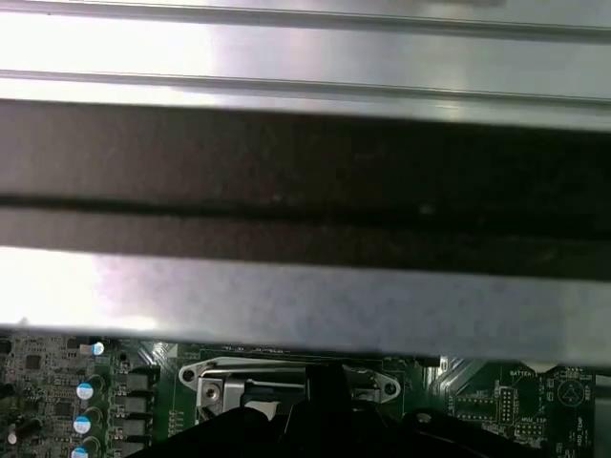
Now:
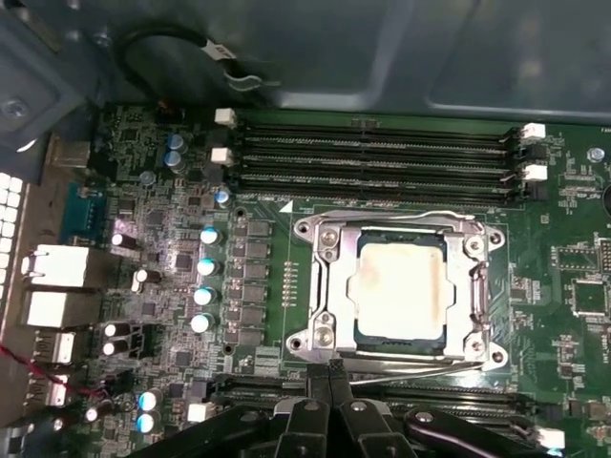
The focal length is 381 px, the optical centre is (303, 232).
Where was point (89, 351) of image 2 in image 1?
out of view
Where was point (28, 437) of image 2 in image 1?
out of view
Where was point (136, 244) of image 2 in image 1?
[14, 391]
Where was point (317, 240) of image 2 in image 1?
[200, 395]
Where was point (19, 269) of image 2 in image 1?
out of view
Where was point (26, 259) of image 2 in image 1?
out of view
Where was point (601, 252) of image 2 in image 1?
[501, 401]
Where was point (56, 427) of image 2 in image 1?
out of view
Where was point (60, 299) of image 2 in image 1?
out of view
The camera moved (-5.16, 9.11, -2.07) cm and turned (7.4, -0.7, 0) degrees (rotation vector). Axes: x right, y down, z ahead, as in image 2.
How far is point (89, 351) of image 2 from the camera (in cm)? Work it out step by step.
Match in image 1: out of view, so can't triangulate
Estimated depth ≈ 17.8 cm
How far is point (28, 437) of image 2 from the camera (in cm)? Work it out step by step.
Match in image 1: out of view, so can't triangulate
Estimated depth ≈ 15.5 cm
